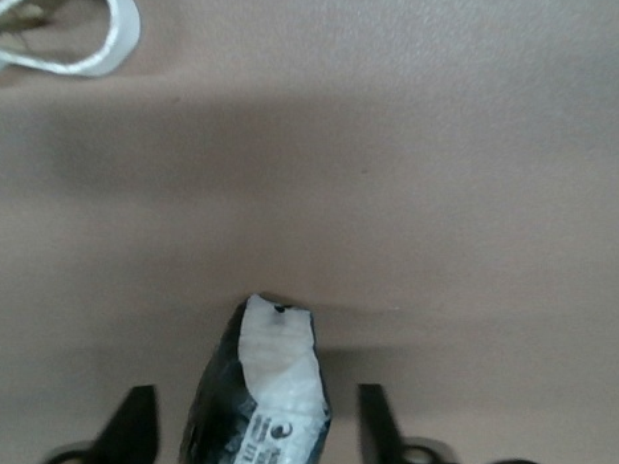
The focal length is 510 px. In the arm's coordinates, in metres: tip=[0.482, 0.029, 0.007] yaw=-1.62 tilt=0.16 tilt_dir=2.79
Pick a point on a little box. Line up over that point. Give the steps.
Little box: pixel (248, 451)
Going straight down, the gripper lands at: (257, 407)
Gap right in the image ~ 0.003 m
Gap up in the image ~ 0.017 m (measured parallel to the ground, though from here the point appears below the landing spot)
Image right, in the arm's axes = (cos(yaw), sin(yaw)) = (cos(-1.62), sin(-1.62)) = (-0.049, -0.999)
Image up, in the arm's axes = (-sin(yaw), cos(yaw)) = (0.999, -0.049)
Move = gap right * image right + gap up * image up = 0.003 * (-0.049, -0.999) + 0.017 * (0.999, -0.049) = (0.017, -0.004) m
New position = tip + move = (0.482, 0.029) + (0.017, -0.004) = (0.499, 0.025) m
Length of the move = sqrt(0.017**2 + (-0.004)**2) = 0.017 m
Lined up to begin with (within 0.02 m)? 0.017 < 0.02, so yes
